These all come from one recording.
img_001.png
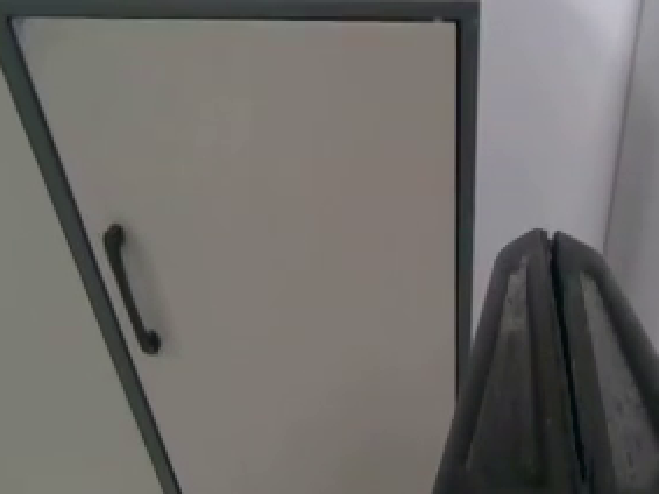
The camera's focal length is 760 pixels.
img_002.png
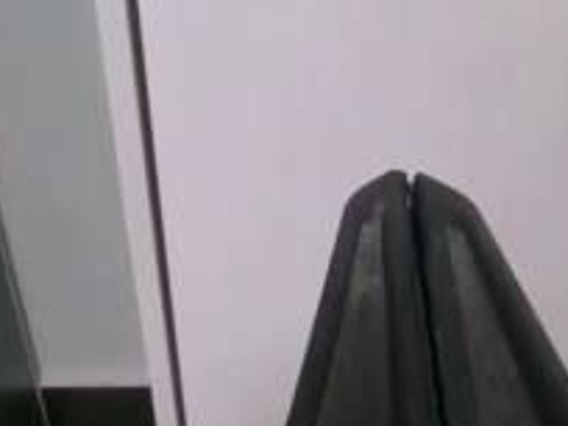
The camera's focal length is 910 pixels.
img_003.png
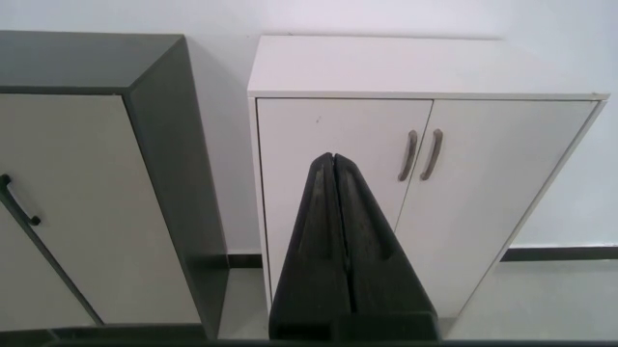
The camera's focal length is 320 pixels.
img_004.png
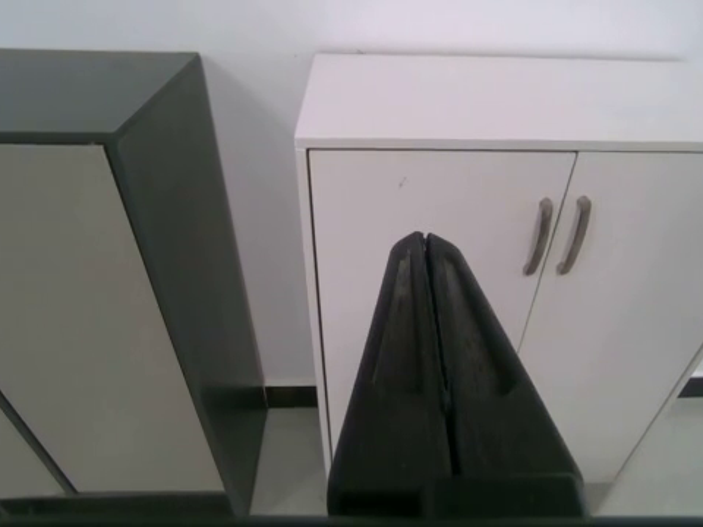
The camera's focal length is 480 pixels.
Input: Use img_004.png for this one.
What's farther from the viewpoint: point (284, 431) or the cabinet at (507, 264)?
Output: point (284, 431)
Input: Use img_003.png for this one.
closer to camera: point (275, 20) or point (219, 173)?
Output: point (275, 20)
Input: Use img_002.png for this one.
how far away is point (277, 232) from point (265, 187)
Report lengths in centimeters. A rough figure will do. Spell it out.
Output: two centimetres
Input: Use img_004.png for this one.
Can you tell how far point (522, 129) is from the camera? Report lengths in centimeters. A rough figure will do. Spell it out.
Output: forty-three centimetres
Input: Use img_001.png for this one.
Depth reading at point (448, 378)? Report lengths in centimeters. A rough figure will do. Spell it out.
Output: fifty-six centimetres
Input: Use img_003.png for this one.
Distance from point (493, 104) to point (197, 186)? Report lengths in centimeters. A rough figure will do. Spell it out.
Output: fifty-nine centimetres
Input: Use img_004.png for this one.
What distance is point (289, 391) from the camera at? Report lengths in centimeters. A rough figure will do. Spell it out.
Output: one hundred seven centimetres
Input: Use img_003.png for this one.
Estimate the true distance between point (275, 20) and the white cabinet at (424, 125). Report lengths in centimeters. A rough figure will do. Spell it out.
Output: thirty-six centimetres
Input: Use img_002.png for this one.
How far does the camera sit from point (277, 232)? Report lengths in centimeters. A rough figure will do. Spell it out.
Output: thirty-four centimetres
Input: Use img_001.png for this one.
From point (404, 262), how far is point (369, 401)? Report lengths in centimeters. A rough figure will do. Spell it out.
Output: fourteen centimetres
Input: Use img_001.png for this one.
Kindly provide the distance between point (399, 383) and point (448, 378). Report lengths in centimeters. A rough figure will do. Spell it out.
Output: four centimetres
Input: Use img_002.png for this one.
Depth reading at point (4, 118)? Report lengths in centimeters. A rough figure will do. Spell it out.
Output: sixty-four centimetres
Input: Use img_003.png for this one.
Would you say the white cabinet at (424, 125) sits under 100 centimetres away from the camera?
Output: yes
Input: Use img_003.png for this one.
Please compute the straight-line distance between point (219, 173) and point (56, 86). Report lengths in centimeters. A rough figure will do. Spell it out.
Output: forty-six centimetres
